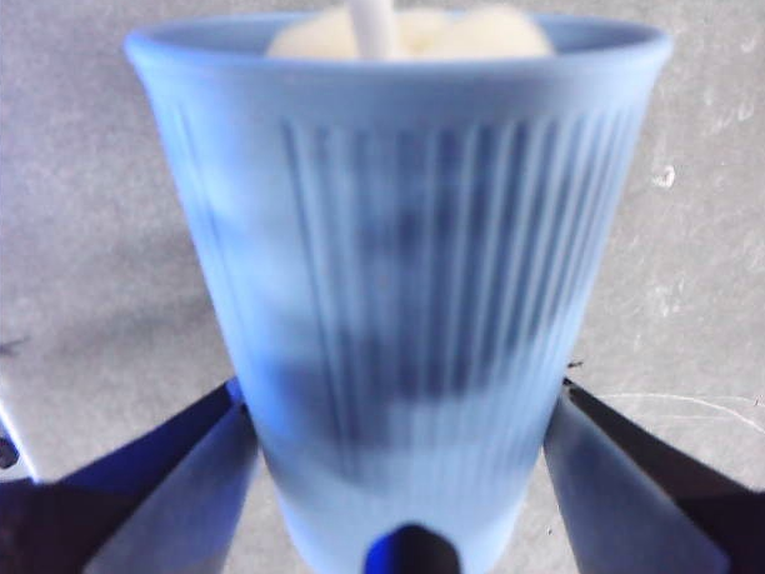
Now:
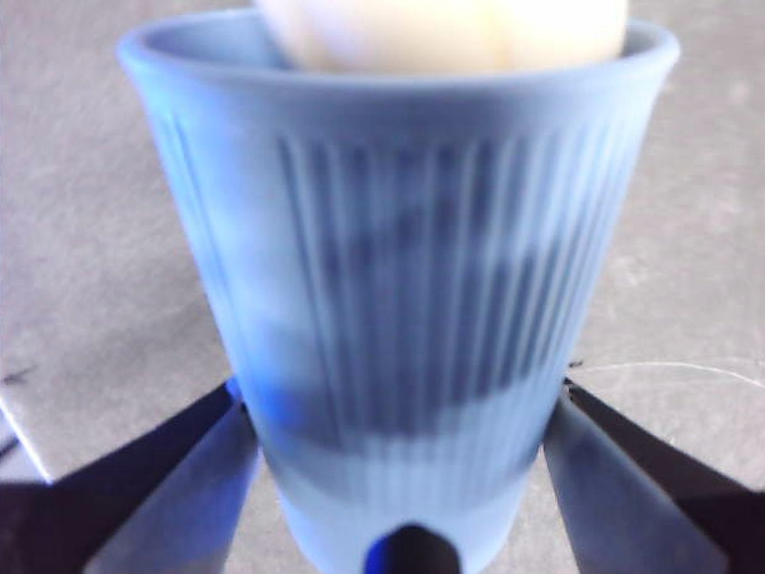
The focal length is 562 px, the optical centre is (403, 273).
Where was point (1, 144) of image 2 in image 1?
[21, 77]
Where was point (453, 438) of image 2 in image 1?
moved
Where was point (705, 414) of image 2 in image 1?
[698, 448]
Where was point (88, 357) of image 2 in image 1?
[89, 333]
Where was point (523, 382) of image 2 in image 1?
moved
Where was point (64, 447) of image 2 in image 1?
[49, 427]
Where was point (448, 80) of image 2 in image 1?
moved
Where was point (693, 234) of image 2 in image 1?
[732, 271]
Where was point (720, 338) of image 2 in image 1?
[730, 376]
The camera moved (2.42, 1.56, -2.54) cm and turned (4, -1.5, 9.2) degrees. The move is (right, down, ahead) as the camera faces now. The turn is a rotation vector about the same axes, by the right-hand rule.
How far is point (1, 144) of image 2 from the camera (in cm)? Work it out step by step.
In image 1: (21, 77)
Lens distortion: small
Corrected for the turn = (21, 77) rotated by (-4, 1.5, -9.2) degrees = (26, 182)
Parallax in y = 182 - 144 = 38 px
Pixels from centre = 182 - 273 = -91 px
Depth = (focal length * move down - pixels from centre * move ahead) / parallax = (562 * 1.56 - (-91) * (-2.54)) / 38 = (876.72 - 231.14) / 38 = 645.58 / 38 = 17.0 cm
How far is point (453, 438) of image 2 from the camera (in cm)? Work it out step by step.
In image 1: it moved, so can't triangulate
Depth ≈ 8.7 cm
